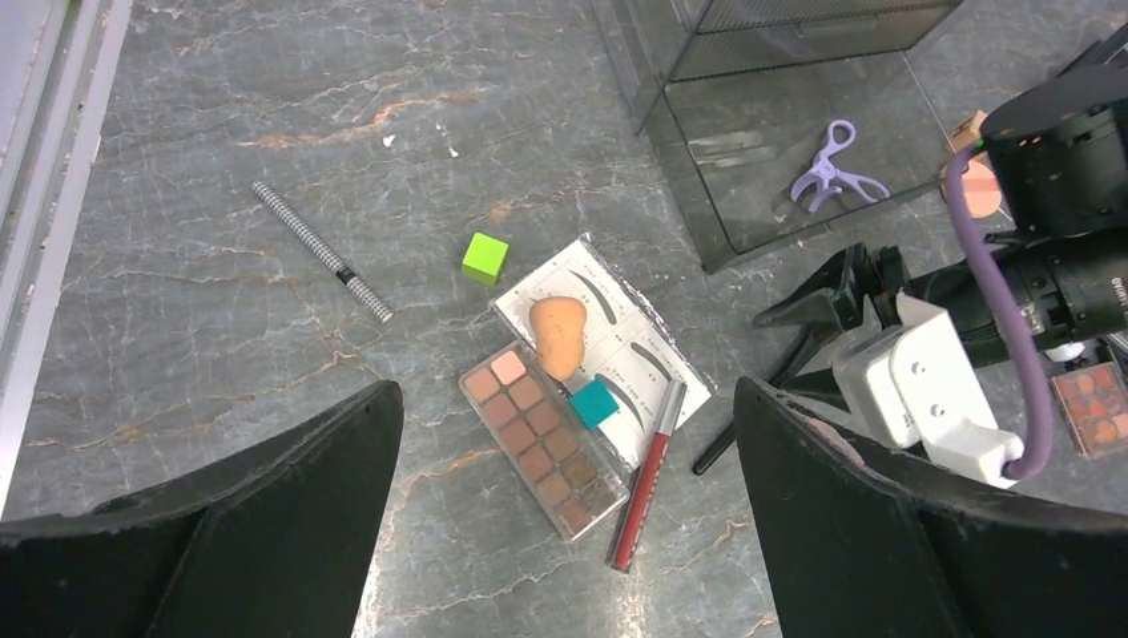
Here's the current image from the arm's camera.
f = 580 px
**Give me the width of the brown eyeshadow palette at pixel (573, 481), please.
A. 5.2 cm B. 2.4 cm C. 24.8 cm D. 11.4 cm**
A

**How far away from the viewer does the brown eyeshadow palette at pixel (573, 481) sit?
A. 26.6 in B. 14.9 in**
B

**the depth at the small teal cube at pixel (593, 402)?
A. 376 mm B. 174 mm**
A

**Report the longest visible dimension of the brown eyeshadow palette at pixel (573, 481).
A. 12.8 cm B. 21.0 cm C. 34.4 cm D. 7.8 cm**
A

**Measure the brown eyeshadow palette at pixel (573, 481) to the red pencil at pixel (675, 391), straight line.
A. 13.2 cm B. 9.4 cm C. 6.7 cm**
B

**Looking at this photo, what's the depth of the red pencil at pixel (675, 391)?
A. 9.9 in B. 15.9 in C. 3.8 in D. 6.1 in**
B

